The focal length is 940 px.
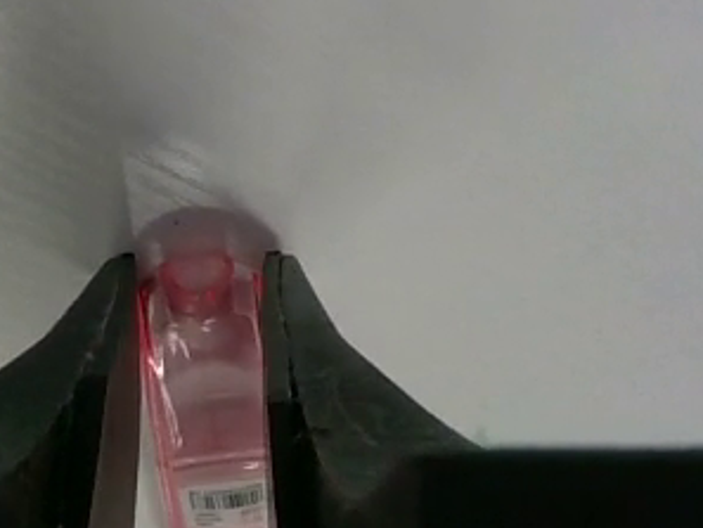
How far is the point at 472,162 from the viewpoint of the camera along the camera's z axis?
0.152 m

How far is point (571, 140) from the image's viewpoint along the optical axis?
0.504 ft

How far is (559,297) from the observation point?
0.583 feet

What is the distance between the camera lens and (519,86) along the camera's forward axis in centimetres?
14.4

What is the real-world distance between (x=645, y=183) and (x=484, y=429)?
6.3 centimetres

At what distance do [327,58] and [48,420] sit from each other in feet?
0.235

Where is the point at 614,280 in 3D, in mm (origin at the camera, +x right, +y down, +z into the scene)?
(47, 2, 178)

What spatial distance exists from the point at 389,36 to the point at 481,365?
3.00 inches

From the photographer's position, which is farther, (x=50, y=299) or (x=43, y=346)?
(x=50, y=299)

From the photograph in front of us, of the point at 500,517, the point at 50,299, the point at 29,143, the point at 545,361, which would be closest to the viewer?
the point at 500,517

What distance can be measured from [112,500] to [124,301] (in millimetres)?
41

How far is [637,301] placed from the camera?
18.3cm

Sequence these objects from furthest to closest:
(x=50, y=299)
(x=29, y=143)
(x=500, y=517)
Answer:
(x=50, y=299) > (x=29, y=143) > (x=500, y=517)

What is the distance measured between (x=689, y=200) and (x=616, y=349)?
0.036 meters

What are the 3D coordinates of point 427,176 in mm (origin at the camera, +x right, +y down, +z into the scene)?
(12, -14, 152)

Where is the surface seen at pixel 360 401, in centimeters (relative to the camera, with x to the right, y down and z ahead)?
(0.1, 1.2, 8.9)

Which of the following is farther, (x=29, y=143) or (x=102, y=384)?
(x=29, y=143)

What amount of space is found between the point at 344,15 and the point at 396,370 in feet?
0.250

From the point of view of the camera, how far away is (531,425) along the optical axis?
0.202 m

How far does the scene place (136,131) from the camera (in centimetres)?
13.5

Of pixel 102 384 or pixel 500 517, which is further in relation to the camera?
pixel 102 384

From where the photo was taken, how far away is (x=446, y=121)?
146 millimetres

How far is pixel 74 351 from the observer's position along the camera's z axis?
0.327 ft
